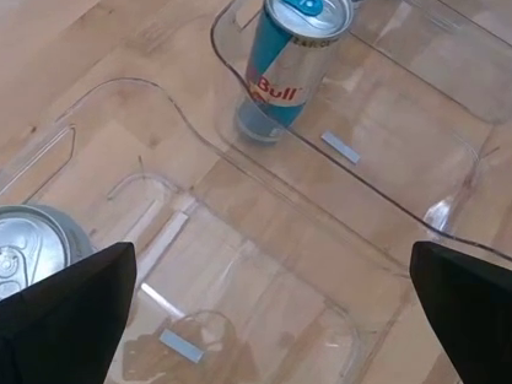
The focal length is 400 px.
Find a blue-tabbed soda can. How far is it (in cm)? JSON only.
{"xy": [306, 12], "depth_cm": 22.7}
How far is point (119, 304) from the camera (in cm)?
9.5
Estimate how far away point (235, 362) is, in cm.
28.7
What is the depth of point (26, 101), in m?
0.331
